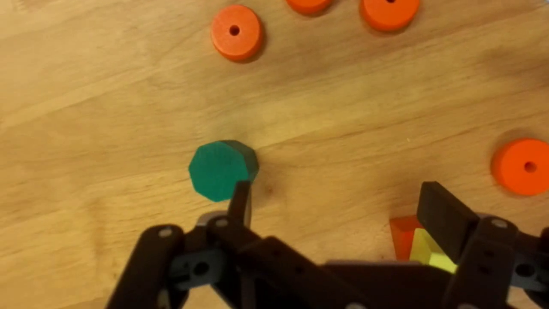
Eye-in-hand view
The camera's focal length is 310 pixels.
The camera is separated from point column 113, row 267 by 25.0 cm.
The camera sees point column 59, row 205 at a depth of 25.2 cm.
The direct distance between point column 59, row 205 and point column 113, row 267 works out to 6.6 cm.
The distance separating point column 103, row 141 and point column 201, row 91 is roughly 8.8 cm.
